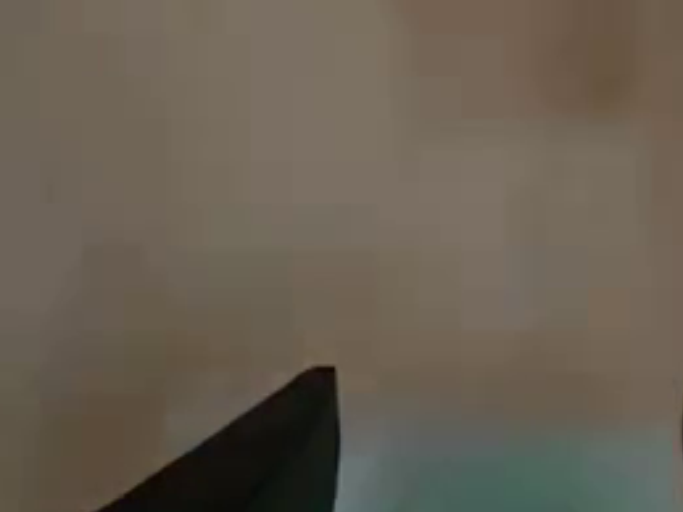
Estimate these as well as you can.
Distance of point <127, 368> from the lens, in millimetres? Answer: Around 150 millimeters.
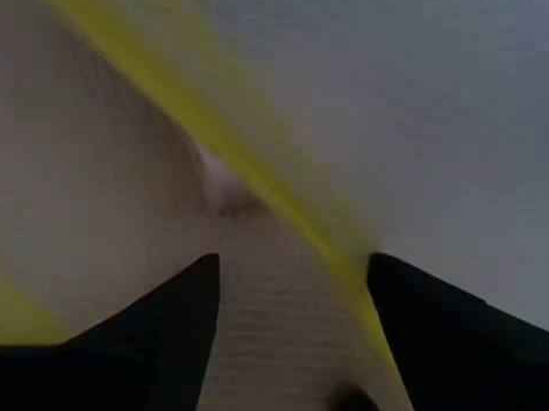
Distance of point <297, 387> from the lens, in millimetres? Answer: Around 109 millimeters.
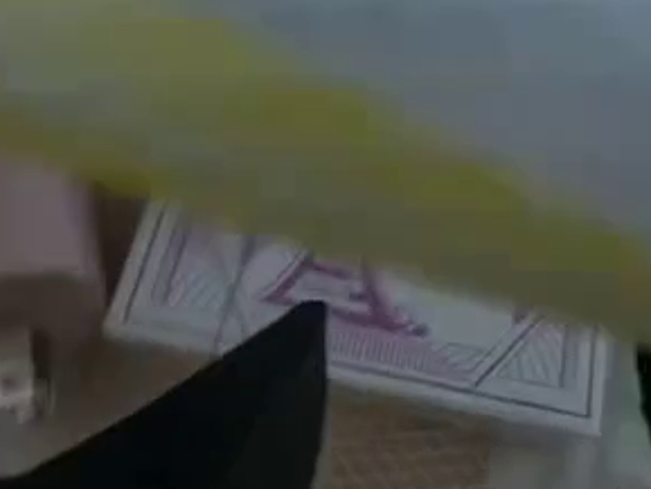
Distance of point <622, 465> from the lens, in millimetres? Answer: Around 144 millimeters.
